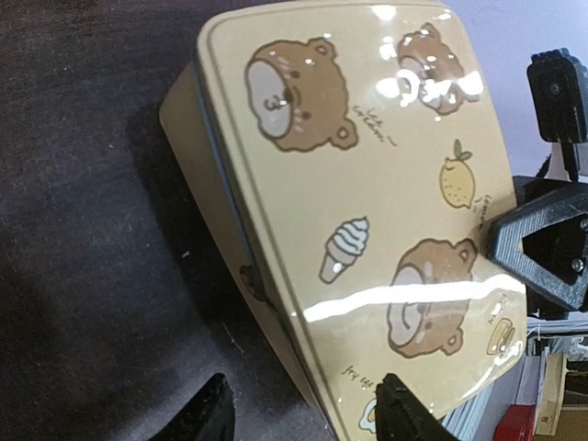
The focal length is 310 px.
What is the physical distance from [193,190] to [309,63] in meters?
0.071

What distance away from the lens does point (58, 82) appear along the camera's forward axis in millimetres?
92

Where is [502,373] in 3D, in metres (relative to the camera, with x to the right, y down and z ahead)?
(0.112, 0.080, 0.135)

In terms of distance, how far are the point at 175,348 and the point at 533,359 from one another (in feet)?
3.027

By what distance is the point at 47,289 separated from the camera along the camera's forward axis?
84 mm

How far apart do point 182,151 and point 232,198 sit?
41 mm

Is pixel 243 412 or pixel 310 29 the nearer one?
pixel 310 29

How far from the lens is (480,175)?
0.113 m

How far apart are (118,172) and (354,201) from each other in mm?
93

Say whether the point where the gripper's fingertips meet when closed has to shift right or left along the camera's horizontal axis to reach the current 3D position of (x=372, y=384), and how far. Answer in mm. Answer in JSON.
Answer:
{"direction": "right", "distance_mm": 26}

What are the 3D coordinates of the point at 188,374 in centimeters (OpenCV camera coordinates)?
(-4.8, 6.2, 11.6)

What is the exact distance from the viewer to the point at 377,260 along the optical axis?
10.2 centimetres

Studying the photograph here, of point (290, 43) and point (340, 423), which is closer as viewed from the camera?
point (290, 43)

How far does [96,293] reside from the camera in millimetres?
98

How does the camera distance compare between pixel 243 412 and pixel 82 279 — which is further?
pixel 243 412

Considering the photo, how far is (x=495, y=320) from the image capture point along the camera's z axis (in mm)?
126

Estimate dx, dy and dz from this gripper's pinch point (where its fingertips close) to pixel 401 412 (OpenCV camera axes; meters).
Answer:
(0.025, -0.005, -0.023)

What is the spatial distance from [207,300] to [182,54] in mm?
123

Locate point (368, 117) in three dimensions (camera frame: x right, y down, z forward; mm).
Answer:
(22, -37, 96)

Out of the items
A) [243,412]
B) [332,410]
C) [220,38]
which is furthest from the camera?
[243,412]

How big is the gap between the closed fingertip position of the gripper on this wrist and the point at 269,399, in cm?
6.0

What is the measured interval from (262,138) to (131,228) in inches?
2.64

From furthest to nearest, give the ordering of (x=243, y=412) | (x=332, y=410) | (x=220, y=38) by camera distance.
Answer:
(x=243, y=412) → (x=332, y=410) → (x=220, y=38)

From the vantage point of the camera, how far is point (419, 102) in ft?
0.334

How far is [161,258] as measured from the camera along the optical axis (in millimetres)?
118

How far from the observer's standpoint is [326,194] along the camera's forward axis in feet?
0.309

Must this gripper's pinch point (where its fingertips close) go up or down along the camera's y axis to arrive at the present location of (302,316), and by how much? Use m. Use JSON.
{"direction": "up", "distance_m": 0.025}
